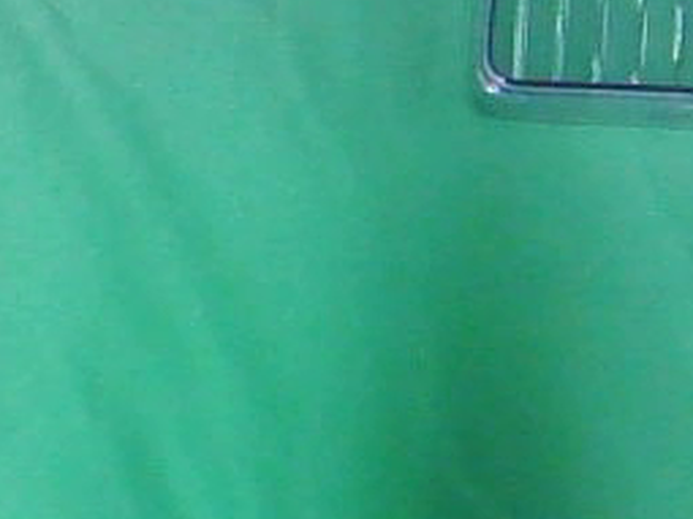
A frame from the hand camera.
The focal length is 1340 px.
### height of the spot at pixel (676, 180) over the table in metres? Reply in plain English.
Its height is 0.000 m.

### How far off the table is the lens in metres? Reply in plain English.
It's 0.385 m up.

